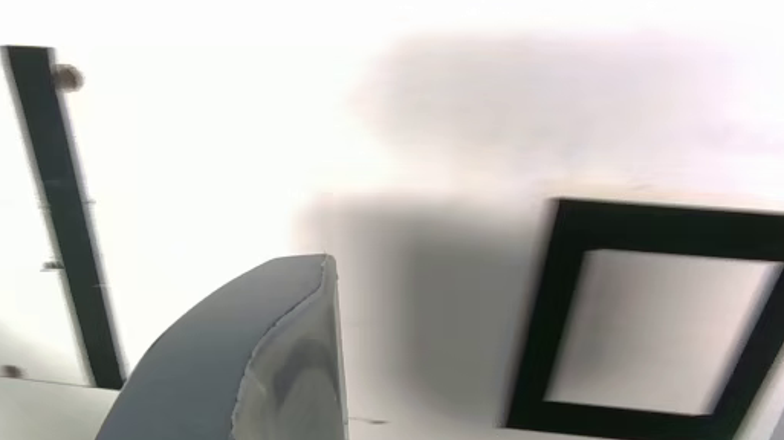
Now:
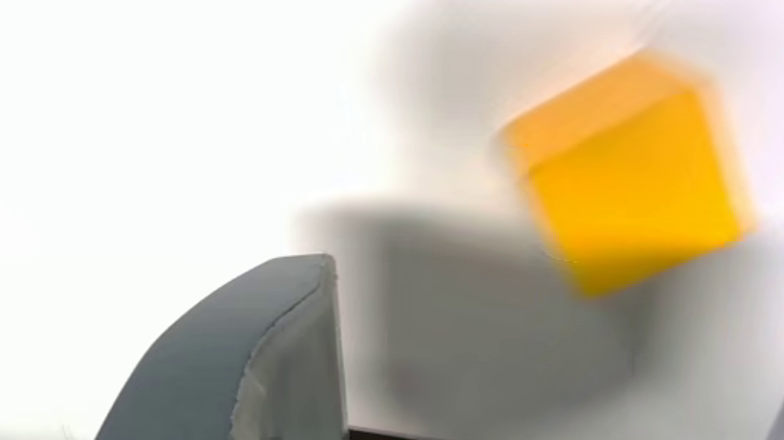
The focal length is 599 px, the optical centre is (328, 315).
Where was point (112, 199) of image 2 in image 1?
out of view
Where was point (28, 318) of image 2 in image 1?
[307, 94]
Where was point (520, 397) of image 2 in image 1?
out of view
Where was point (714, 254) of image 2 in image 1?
out of view
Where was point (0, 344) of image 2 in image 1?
[264, 137]
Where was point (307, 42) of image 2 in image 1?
out of view
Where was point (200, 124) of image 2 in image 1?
out of view
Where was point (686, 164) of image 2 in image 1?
out of view
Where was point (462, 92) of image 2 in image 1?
out of view
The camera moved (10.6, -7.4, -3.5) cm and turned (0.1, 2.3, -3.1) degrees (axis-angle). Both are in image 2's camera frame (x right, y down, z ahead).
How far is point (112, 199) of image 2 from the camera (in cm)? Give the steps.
Same point in image 1: out of view, so can't triangulate
Depth ≈ 19.9 cm
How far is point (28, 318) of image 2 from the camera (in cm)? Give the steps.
Same point in image 1: (307, 94)
Lens distortion: small
Without the rotation = (307, 94) rotated by (-0.1, -2.3, 3.1) degrees = (295, 93)
Parallax in x = 295 − 28 = 267 px
Pixels from centre = 295 − 328 = -33 px
Depth = (focal length × move right − pixels from centre × move ahead) / parallax = (599 × 10.6 − (-33) × (-3.5)) / 267 = (6349.4 − 115.5) / 267 = 6233.9 / 267 = 23.3 cm
